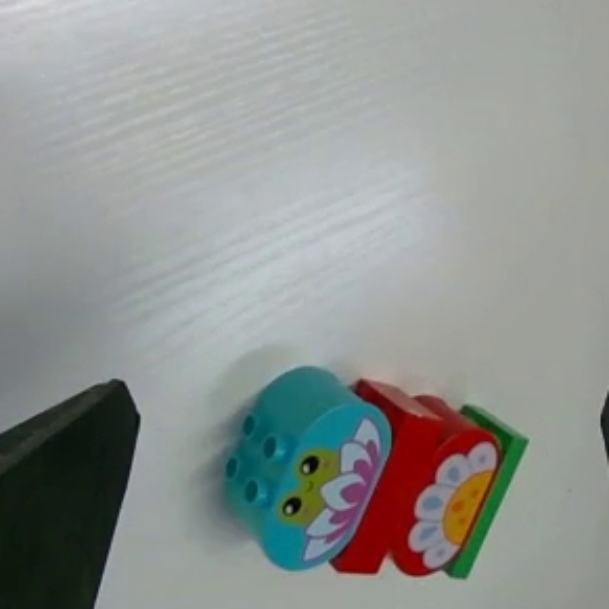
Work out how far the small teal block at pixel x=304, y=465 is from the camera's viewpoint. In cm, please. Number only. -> 26.5
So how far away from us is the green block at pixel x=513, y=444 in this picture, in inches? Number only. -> 12.7
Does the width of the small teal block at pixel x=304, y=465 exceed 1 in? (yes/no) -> Yes
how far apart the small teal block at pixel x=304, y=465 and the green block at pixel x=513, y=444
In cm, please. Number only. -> 9.4
